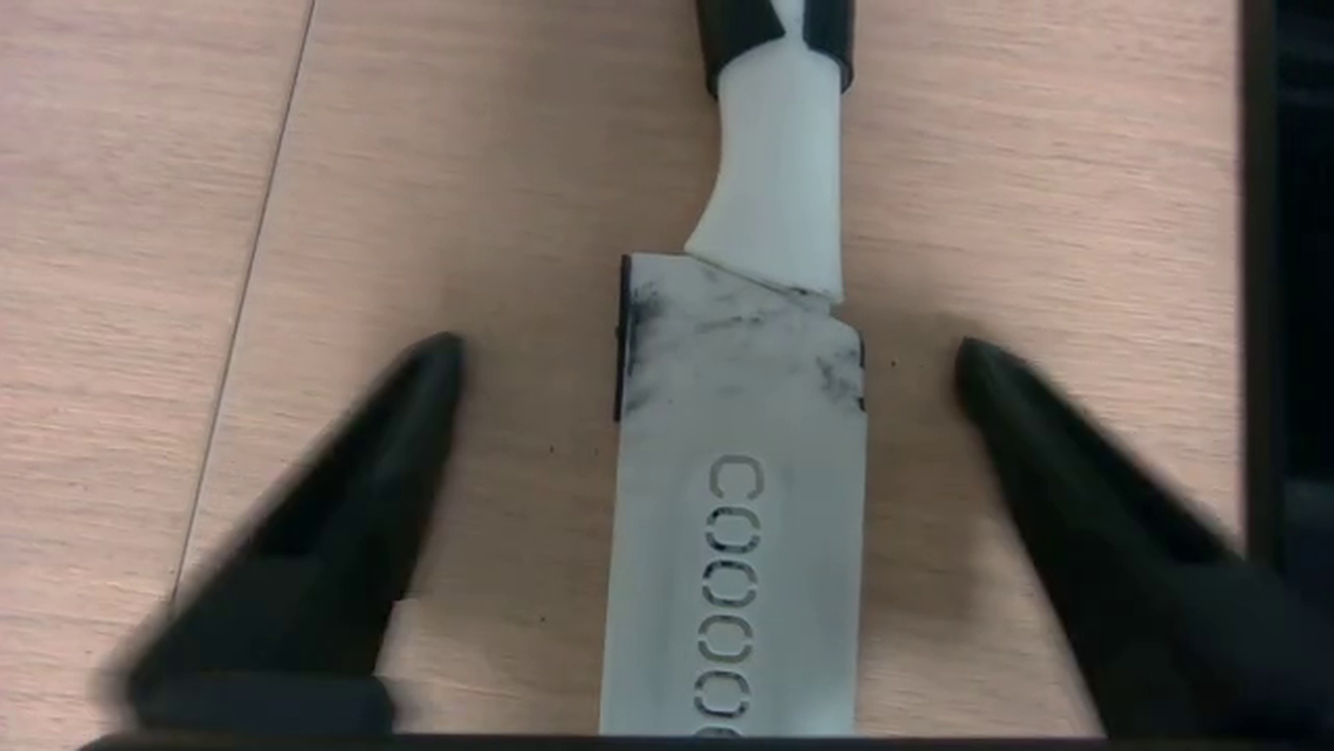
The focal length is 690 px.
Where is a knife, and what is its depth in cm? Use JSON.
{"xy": [734, 591], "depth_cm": 10.3}
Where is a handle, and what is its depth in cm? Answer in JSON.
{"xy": [776, 42], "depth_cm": 11.7}
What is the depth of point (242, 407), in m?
0.122
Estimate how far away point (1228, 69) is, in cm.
13.9
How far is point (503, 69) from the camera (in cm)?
13.5
